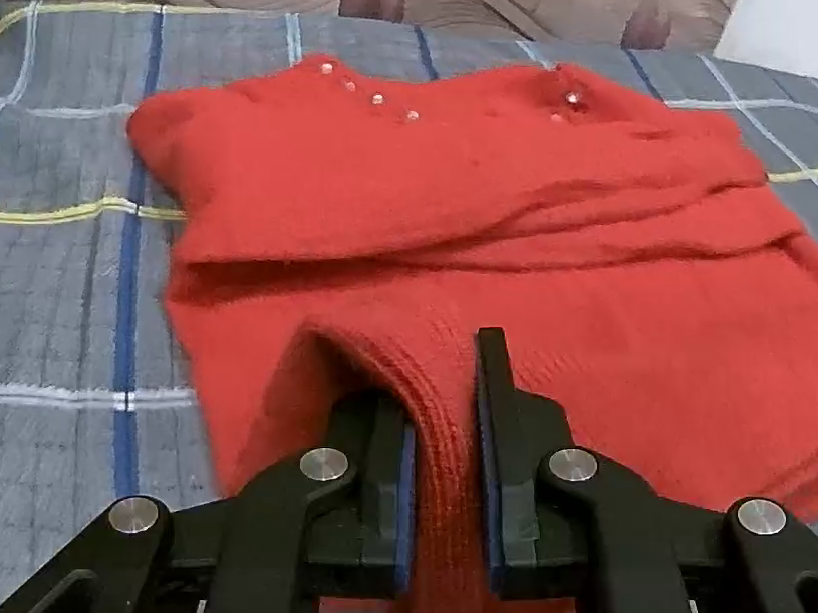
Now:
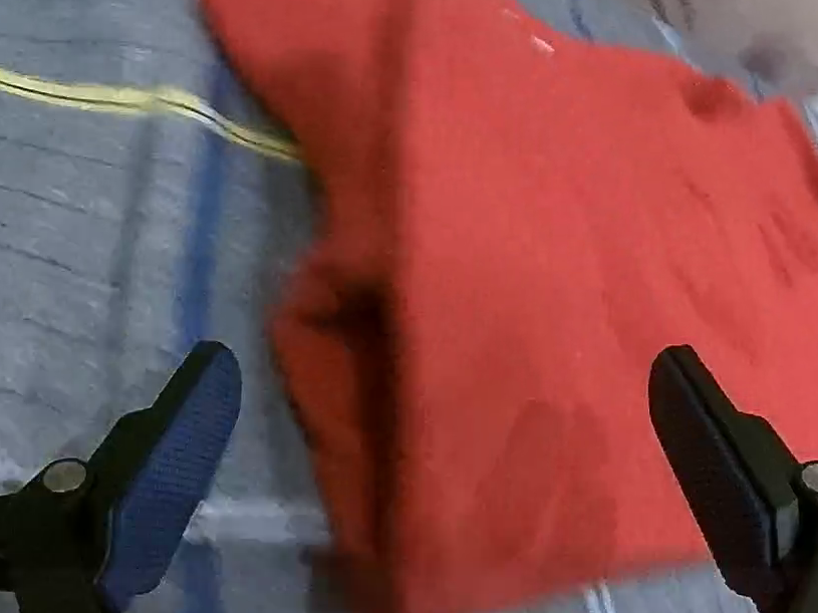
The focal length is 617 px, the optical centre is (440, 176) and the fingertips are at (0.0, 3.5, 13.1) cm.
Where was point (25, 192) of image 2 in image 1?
[37, 266]
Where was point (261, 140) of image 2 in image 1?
[165, 212]
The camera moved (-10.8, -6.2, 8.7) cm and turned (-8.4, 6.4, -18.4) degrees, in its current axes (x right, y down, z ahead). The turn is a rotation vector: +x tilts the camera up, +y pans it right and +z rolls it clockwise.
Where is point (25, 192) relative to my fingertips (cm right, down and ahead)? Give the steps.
Same point in image 1: (37, 266)
Lens distortion: too large to triangulate
Depth by eye ~ 13.5 cm
Right of the camera ~ -10.8 cm
Down from the camera ~ 0.4 cm
From the fingertips = (right, down, depth) - fingertips = (-10.8, 0.4, 13.5) - (0.0, 3.5, 13.1) = (-10.8, -3.1, 0.4) cm
Would the fingertips close on that exact spot? no
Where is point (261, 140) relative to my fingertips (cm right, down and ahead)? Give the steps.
Same point in image 1: (165, 212)
Lens distortion: too large to triangulate
Depth by eye ~ 18.5 cm
Right of the camera = (x - centre x) * depth / focal length = (261 - 440) * 18.5 / 617 = -5.4 cm
Down from the camera = (y - centre y) * depth / focal length = (140 - 176) * 18.5 / 617 = -1.1 cm
From the fingertips = (right, down, depth) - fingertips = (-5.4, -1.1, 18.5) - (0.0, 3.5, 13.1) = (-5.4, -4.6, 5.4) cm
Would the fingertips close on that exact spot? no
